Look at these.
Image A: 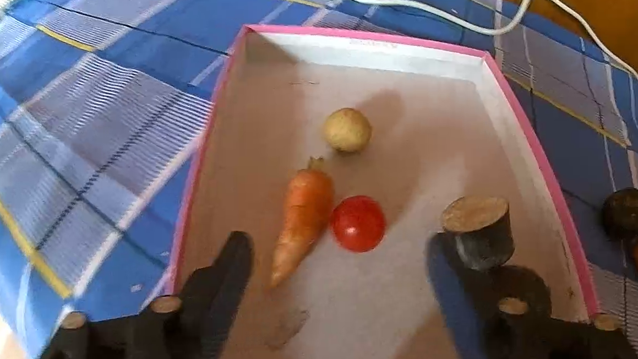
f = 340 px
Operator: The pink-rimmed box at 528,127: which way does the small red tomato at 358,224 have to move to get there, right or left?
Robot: right
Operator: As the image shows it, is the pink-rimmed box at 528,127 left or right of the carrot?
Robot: right
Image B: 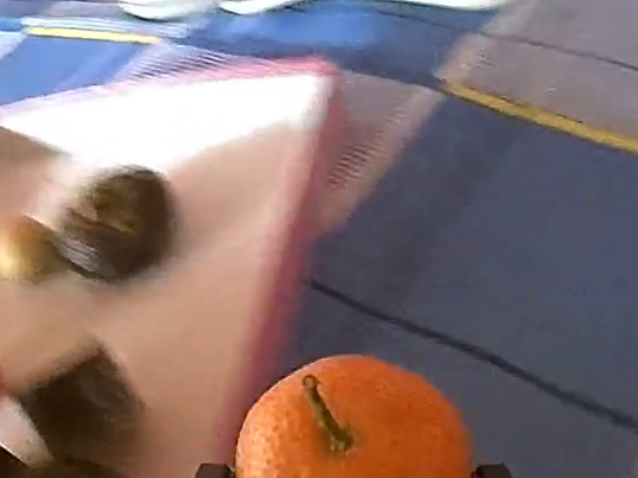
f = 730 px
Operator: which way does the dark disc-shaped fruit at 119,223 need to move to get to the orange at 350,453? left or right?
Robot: right
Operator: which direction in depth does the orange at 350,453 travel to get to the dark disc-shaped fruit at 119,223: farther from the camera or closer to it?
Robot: farther
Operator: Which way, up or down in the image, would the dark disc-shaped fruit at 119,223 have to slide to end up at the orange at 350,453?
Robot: down
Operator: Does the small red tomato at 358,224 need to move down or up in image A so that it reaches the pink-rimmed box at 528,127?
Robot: up
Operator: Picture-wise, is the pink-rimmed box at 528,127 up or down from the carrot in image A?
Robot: up
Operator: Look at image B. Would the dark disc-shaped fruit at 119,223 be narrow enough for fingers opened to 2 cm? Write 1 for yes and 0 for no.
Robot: 0
